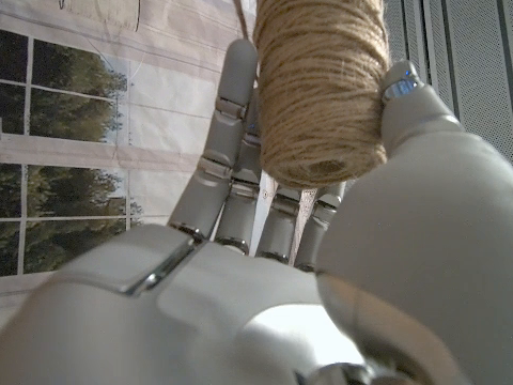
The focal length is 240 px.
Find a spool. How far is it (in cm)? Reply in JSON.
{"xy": [317, 36], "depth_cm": 9.1}
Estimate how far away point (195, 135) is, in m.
0.495
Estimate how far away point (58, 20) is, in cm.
39.3
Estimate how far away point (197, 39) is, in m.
0.510
